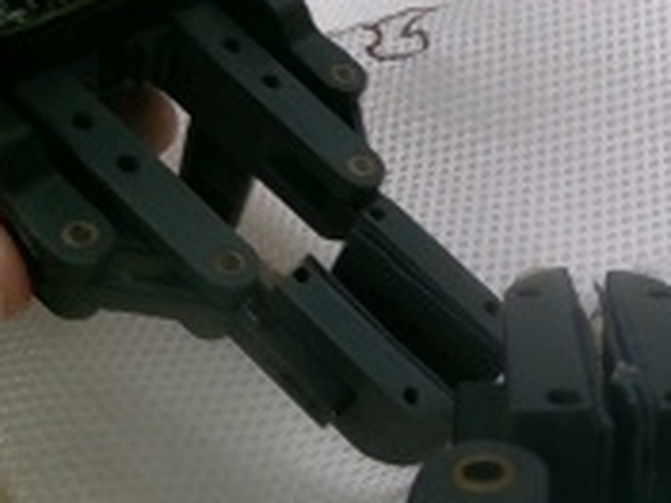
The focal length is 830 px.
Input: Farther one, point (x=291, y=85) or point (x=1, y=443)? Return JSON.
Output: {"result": "point (x=1, y=443)"}
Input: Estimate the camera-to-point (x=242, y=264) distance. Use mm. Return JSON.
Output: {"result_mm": 145}
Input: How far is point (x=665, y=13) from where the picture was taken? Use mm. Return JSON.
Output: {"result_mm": 235}
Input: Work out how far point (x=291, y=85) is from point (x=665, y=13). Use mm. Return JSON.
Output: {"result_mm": 132}
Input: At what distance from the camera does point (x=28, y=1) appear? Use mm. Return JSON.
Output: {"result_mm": 156}
